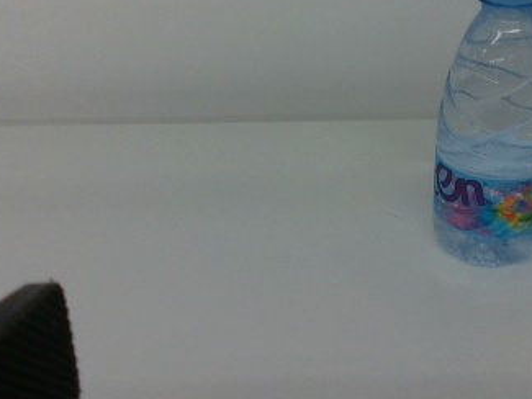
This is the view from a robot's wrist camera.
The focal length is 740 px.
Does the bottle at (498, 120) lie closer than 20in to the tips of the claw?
yes
